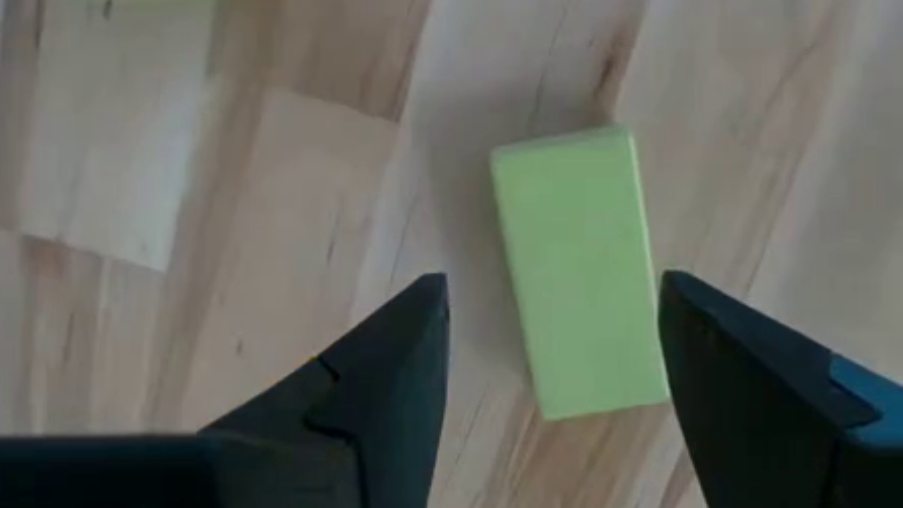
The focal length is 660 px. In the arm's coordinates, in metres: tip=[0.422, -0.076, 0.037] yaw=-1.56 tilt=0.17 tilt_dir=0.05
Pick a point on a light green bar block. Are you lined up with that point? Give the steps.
Light green bar block: pixel (580, 298)
Spot straight below the gripper: (552, 252)
Offset right in the picture: about 0.006 m
Offset up in the picture: about -0.010 m
Picture right, in the arm's axes = (cos(yaw), sin(yaw)) = (cos(-1.56), sin(-1.56)) = (0.011, -1.000)
Picture up, in the arm's axes = (-sin(yaw), cos(yaw)) = (1.000, 0.011)
Move = offset right * picture right + offset up * picture up = 0.006 * (0.011, -1.000) + (-0.010) * (1.000, 0.011) = (-0.010, -0.006) m
Target = tip + move = (0.422, -0.076) + (-0.010, -0.006) = (0.412, -0.082) m
Distance to move = sqrt((-0.010)^2 + (-0.006)^2) = 0.012 m
Lined up (within 0.02 m)? 0.012 < 0.02, so yes
